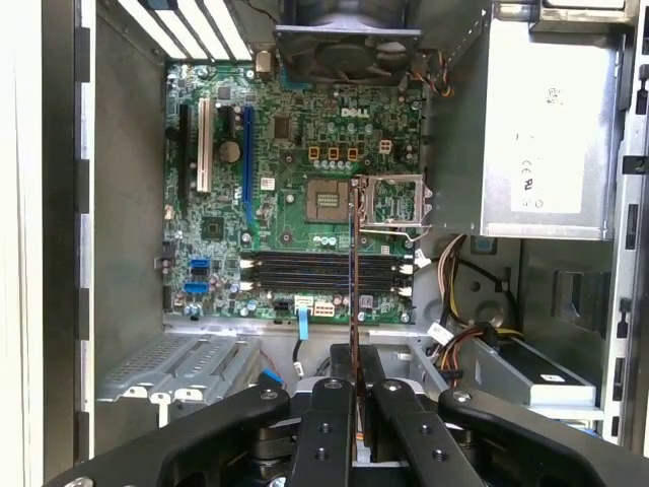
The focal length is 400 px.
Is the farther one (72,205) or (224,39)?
(224,39)

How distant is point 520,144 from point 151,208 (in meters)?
0.31

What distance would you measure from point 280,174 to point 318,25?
0.16 meters

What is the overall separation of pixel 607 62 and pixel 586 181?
0.07 m

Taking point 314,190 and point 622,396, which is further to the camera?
point 314,190

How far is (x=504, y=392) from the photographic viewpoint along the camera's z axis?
28.6 centimetres

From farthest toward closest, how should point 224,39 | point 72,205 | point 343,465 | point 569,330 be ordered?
point 224,39
point 569,330
point 72,205
point 343,465

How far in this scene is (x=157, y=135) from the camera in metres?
0.38

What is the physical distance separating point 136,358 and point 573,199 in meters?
0.34

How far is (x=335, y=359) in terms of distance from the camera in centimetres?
15.0

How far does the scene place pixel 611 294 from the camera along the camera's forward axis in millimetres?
239

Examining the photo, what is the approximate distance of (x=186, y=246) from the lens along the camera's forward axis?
1.286ft

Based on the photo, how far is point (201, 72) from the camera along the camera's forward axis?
0.38 metres

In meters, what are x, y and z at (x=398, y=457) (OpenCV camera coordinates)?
(0.016, 0.046, 0.087)

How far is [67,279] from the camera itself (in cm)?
23.6

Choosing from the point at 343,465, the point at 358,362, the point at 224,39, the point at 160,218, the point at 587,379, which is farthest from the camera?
the point at 160,218

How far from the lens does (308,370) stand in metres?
0.41

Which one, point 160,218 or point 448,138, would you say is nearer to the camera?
point 448,138

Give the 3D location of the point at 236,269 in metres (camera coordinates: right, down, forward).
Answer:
(-0.087, 0.021, 0.393)

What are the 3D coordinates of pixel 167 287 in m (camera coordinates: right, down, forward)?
(-0.154, 0.038, 0.390)

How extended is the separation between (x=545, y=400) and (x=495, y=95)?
0.625 feet

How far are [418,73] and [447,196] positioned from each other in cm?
11.2

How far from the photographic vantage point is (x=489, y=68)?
239 mm
